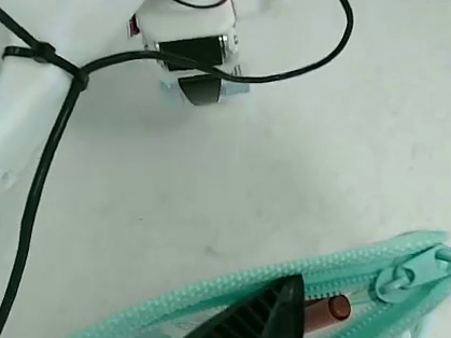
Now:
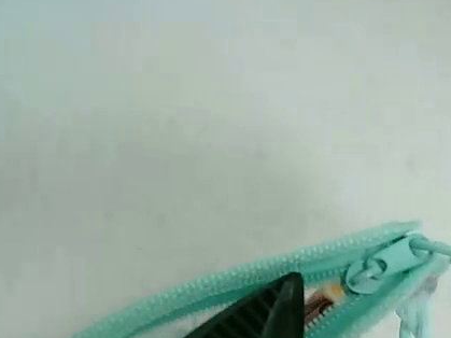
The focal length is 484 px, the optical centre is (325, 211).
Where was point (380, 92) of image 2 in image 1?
[391, 82]
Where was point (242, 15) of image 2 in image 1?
out of view
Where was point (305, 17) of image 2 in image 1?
[320, 0]
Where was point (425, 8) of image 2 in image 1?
out of view
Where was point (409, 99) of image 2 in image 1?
[420, 91]
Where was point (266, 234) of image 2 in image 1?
[268, 219]
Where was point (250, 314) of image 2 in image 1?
on the gripper
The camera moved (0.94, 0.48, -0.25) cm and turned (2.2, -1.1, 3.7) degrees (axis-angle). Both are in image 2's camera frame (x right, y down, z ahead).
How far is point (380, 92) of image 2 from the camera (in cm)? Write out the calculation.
Match in image 1: (391, 82)
Lens distortion: small
With the camera's turn undone = (391, 82) rotated by (-2.2, 1.1, -3.7) degrees = (392, 97)
Shift in x = 392 - 380 = 12 px
Pixels from centre = 392 - 325 = 67 px
Depth = (focal length * move right - pixels from centre * move ahead) / shift = (484 * 0.94 - 67 * (-0.25)) / 12 = (454.96 - (-16.75)) / 12 = 471.71 / 12 = 39.3 cm
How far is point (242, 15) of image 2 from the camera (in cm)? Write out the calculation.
Match in image 1: out of view, so can't triangulate
Depth by eye ~ 41.0 cm
